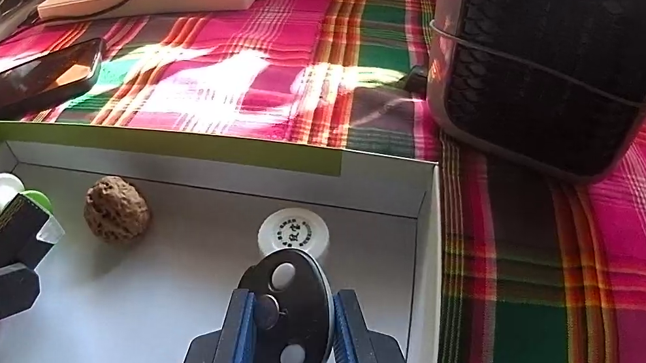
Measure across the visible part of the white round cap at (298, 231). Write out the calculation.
Real size ≈ 2.6 cm
Edges: (259, 230), (328, 233)
Size in pixels = √((328 - 259)² + (233 - 230)²) = 69 px
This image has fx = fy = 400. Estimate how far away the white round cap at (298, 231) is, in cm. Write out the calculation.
Distance from the camera = focal length · real size / size in pixels = 400 · 2.6 / 69 = 15.1 cm
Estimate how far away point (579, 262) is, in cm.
15.4
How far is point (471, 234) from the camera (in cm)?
16.9
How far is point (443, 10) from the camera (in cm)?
16.1
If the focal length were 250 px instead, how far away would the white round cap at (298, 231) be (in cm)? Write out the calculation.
Distance from the camera = focal length · real size / size in pixels = 250 · 2.6 / 69 = 9.4 cm
